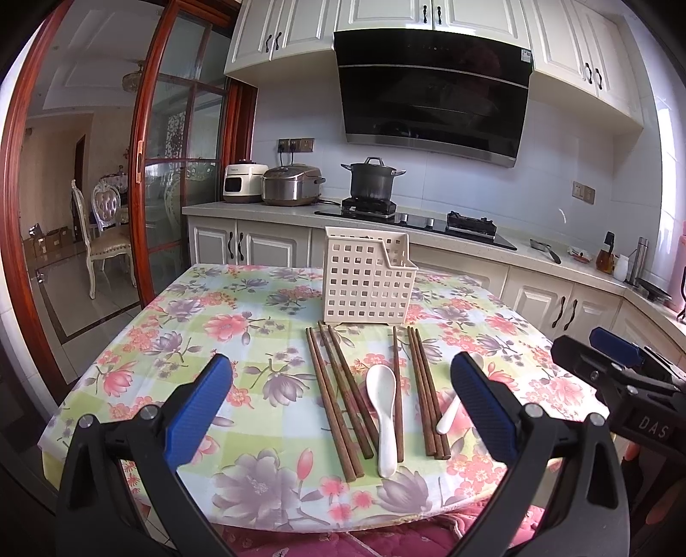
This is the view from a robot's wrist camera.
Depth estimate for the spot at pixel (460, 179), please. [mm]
roughly 1230 mm
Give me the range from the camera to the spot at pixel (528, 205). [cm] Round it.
roughly 113 cm
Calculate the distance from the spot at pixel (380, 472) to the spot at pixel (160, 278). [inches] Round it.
roughly 62 in
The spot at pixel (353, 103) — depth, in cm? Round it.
roughly 110 cm
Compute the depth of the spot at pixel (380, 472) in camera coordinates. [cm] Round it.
roughly 19 cm
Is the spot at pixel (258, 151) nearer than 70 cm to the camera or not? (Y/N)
N
